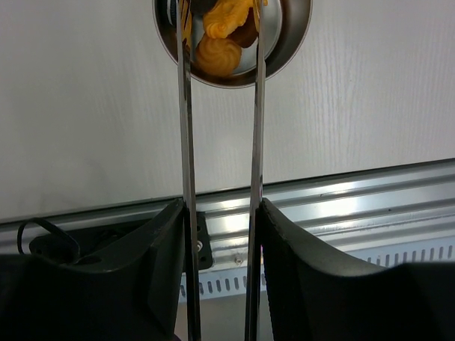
Question: Tell the distance of the fingers tips to the food at [244, 36]. Measure in cm. A rough figure will do.
Answer: 17 centimeters

Question: Are the gripper fingertips closer than 20 centimeters to the golden-orange biscuit at [218, 55]?
Answer: yes

